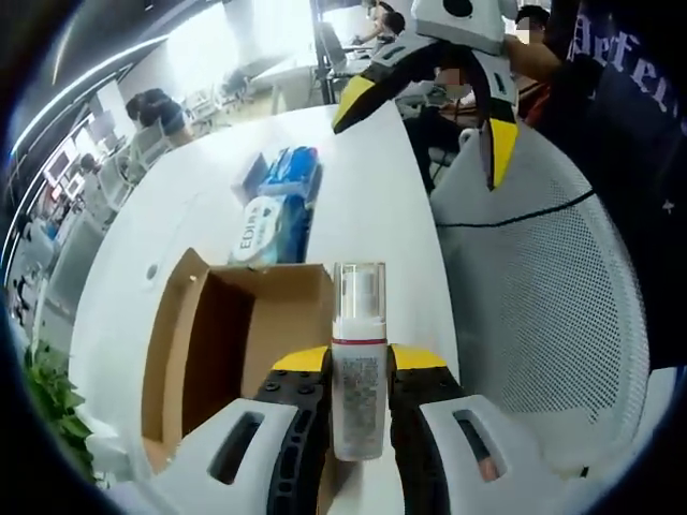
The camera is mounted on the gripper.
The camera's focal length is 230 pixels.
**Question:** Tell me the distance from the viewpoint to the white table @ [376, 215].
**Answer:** ~38.2 centimeters

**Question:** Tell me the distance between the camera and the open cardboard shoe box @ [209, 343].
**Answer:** ~21.8 centimeters

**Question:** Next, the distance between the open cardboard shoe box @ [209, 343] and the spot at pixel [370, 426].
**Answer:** ~22.3 centimeters

